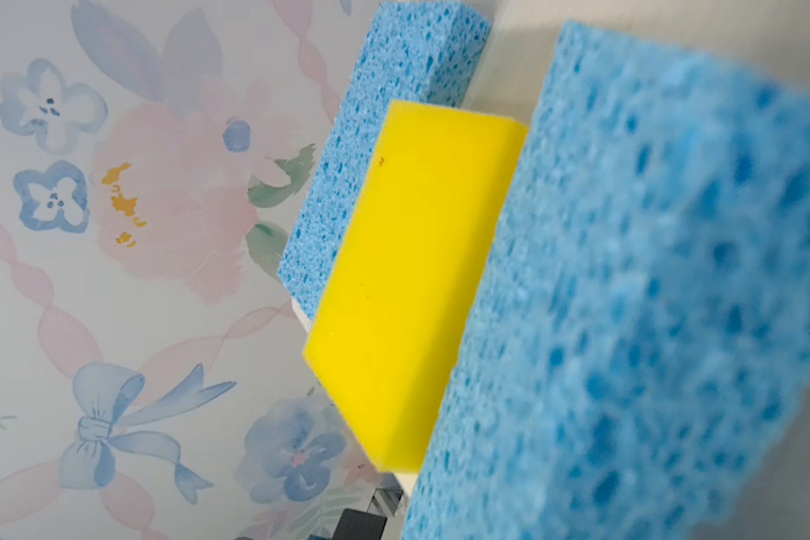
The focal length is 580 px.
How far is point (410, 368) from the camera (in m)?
0.147
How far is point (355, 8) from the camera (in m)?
0.614
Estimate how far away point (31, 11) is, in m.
0.474
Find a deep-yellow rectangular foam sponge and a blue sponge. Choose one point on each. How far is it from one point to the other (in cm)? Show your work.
Deep-yellow rectangular foam sponge: at (408, 267), depth ≈ 15.6 cm
Blue sponge: at (419, 55), depth ≈ 20.5 cm
Offset in the image plane ≈ 7.4 cm
Depth offset = 20.5 − 15.6 = 4.9 cm
Distance = √(offset in the image plane² + depth offset²) = √(7.4² + 4.9²) = 8.9 cm
